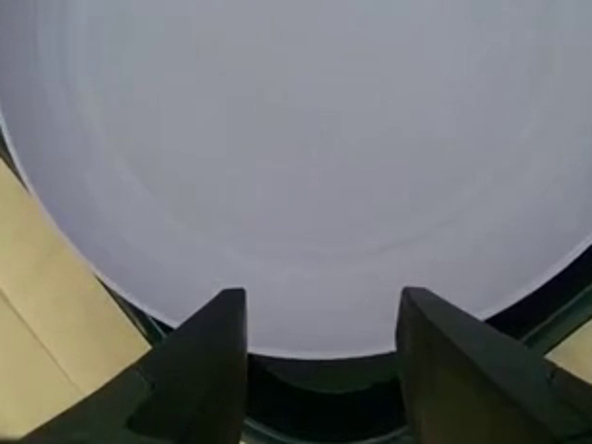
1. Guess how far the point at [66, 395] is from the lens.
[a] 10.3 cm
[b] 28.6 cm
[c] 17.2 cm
b
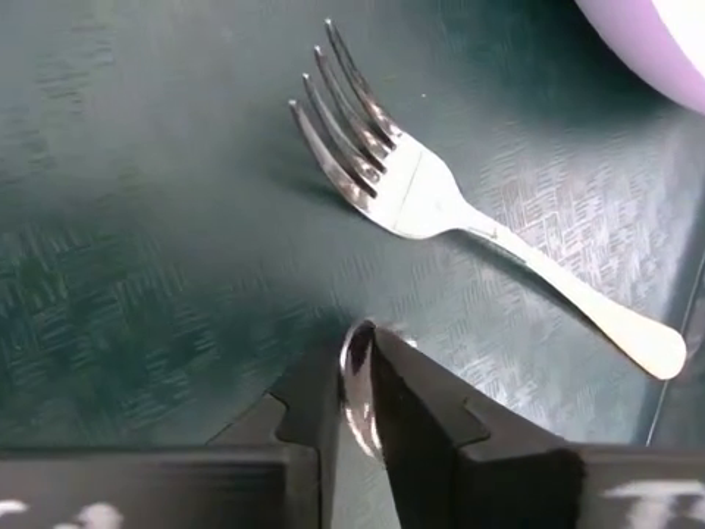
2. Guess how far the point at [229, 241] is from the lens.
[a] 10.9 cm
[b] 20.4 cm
a
